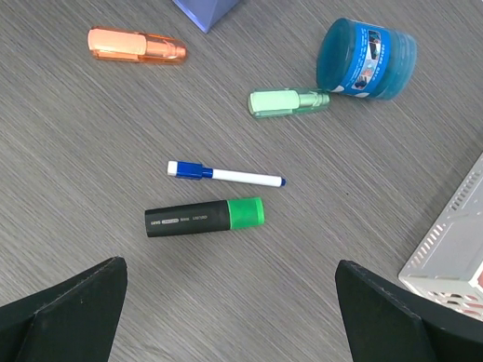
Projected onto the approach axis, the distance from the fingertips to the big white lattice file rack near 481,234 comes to 117 mm.
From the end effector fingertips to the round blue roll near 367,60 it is 267 mm.
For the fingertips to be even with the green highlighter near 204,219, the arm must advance 125 mm.
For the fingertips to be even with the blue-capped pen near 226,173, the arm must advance 169 mm.
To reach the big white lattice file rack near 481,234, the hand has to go right.
